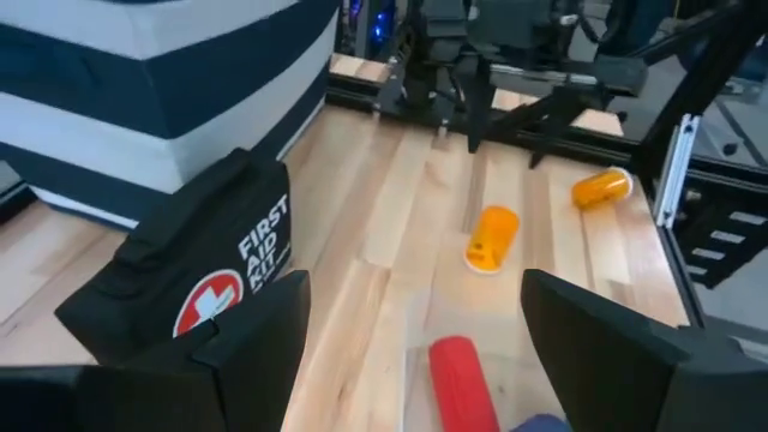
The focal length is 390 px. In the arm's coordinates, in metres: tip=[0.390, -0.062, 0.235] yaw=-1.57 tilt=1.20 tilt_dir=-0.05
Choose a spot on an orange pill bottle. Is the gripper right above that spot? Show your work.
Orange pill bottle: pixel (497, 227)
Spot straight below the gripper: below the image
Gap right in the image ≈ 0.132 m
Gap up in the image ≈ 0.240 m
Image right, in the arm's axes = (cos(yaw), sin(yaw)) = (cos(-1.57), sin(-1.57)) = (0.001, -1.000)
Image up, in the arm's axes = (-sin(yaw), cos(yaw)) = (1.000, 0.001)
Move = gap right · image right + gap up · image up = 0.132 · (0.001, -1.000) + 0.240 · (1.000, 0.001) = (0.240, -0.132) m
New position = tip + move = (0.390, -0.062) + (0.240, -0.132) = (0.630, -0.194) m
Length of the move = √(0.240² + (-0.132)²) = 0.274 m
Lined up (within 0.02 m)? 0.274 ≥ 0.02, so no
